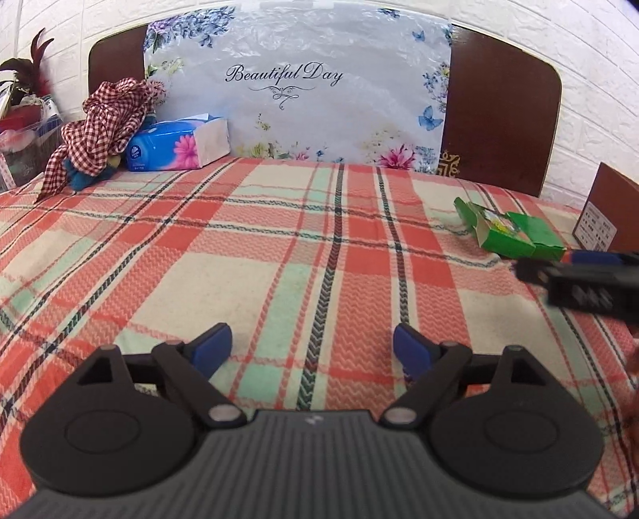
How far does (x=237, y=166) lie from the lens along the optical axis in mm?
373

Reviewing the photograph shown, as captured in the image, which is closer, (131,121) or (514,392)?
(514,392)

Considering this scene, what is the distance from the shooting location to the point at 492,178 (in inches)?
15.68

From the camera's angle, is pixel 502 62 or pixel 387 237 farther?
pixel 502 62

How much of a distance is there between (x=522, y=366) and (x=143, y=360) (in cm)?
12.2

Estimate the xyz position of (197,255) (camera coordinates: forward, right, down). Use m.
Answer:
(0.208, -0.083, -0.002)

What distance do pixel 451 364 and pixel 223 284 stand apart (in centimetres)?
14.6

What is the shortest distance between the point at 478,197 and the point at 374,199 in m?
0.154

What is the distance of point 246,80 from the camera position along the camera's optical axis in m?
0.371

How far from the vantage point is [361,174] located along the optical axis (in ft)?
1.190

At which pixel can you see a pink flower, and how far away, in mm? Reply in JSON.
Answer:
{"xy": [178, 146], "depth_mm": 344}

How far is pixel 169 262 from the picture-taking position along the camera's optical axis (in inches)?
7.84

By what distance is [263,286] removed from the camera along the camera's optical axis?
18.6cm

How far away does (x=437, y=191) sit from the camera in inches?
13.25

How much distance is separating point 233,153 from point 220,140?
0.138 feet

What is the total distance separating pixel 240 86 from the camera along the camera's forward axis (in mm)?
377

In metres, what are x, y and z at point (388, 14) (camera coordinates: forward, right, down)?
(0.298, 0.106, -0.334)

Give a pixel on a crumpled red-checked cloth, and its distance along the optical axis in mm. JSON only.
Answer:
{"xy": [102, 124], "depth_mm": 296}

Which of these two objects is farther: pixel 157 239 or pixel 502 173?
pixel 502 173
